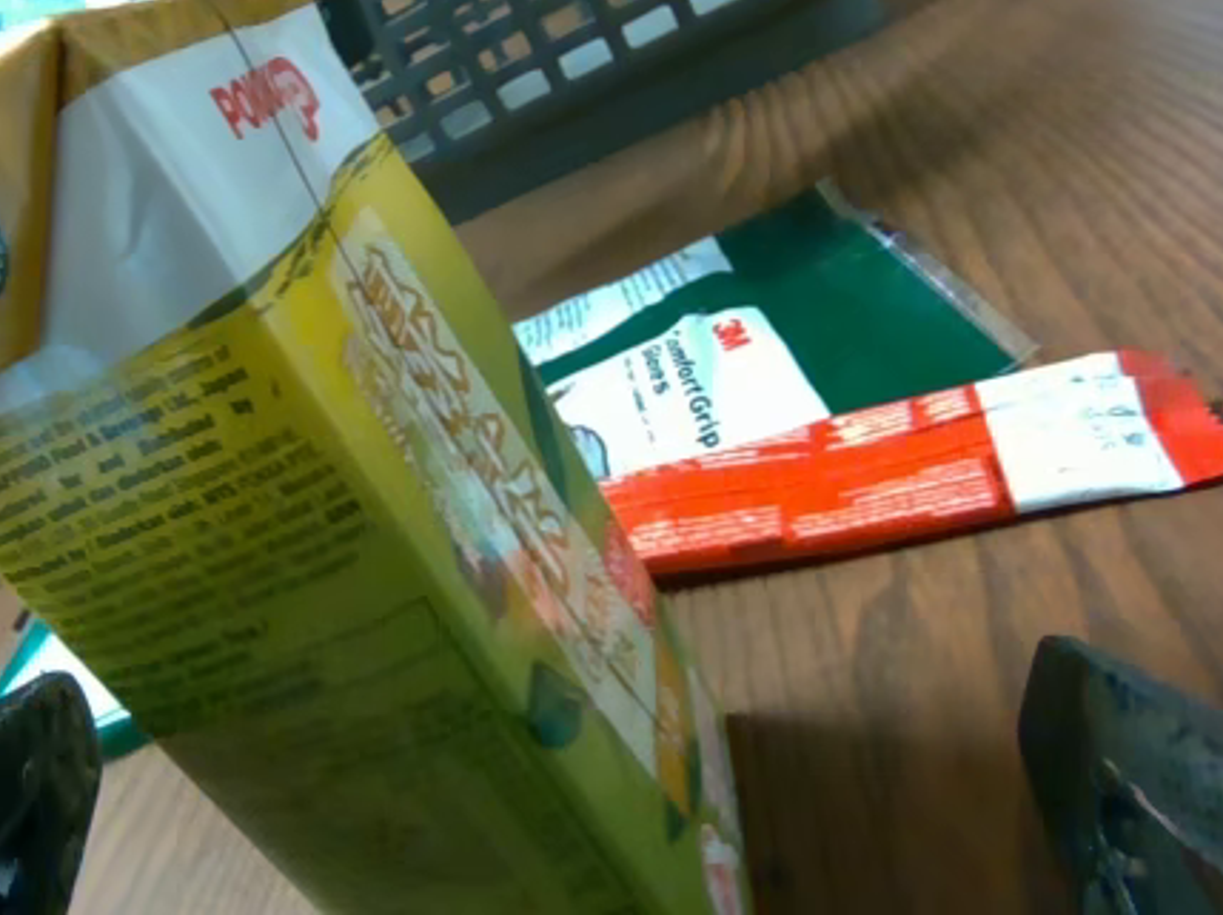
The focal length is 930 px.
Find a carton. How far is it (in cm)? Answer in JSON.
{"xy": [115, 275], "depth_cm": 7.0}
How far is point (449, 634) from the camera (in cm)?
8.3
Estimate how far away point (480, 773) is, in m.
0.089
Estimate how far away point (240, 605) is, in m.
0.083
